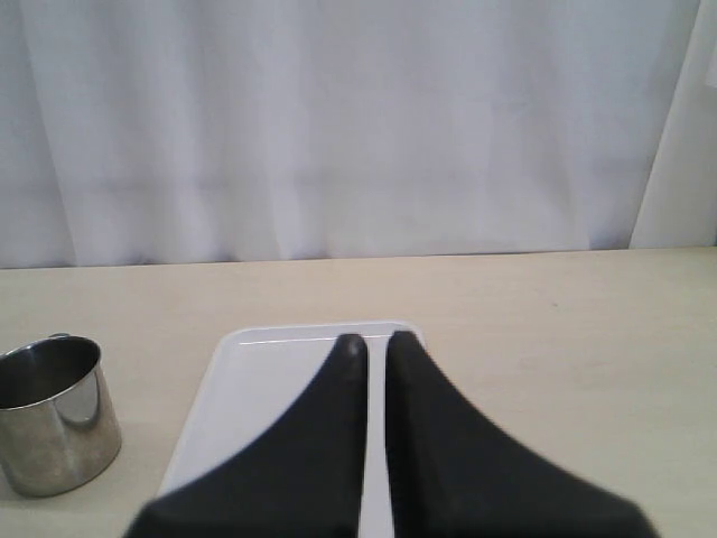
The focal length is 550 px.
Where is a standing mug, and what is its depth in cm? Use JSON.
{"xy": [56, 416], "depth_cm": 36.5}
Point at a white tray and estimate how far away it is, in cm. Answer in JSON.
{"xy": [241, 405], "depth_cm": 46.9}
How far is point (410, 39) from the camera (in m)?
0.617
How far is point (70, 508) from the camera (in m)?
0.378
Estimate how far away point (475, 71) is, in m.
0.633
